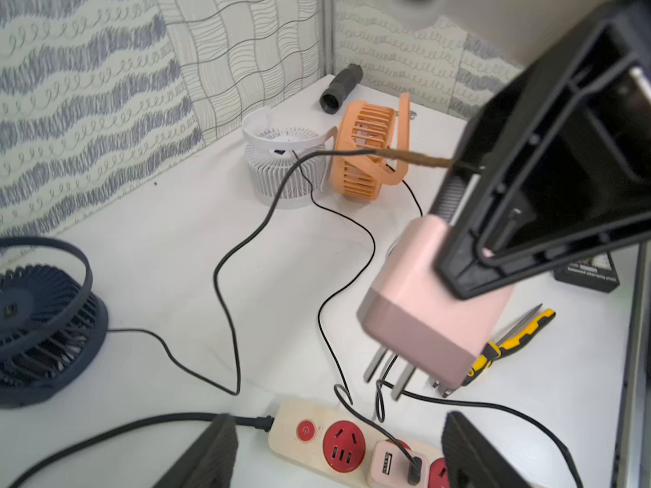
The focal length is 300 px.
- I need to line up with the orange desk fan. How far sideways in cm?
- Right by 2.7 cm
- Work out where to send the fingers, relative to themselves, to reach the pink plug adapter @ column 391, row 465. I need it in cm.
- Right by 4.3 cm, down by 16.9 cm, forward by 8.9 cm
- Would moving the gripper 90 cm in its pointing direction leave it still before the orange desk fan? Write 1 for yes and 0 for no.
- 0
